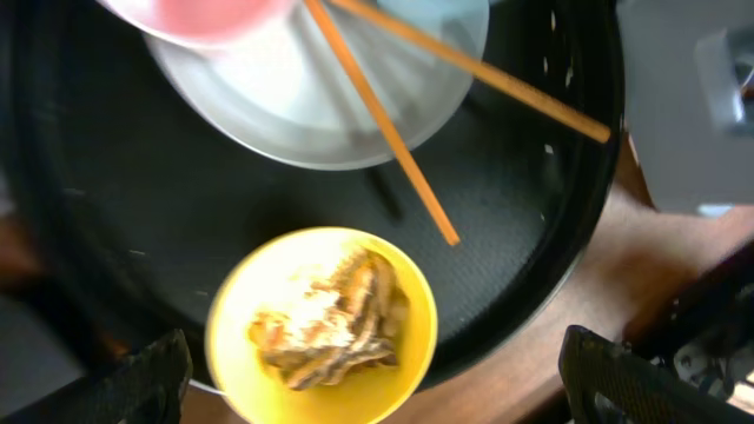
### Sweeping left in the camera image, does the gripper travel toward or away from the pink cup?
Toward

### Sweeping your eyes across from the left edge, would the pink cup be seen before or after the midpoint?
Before

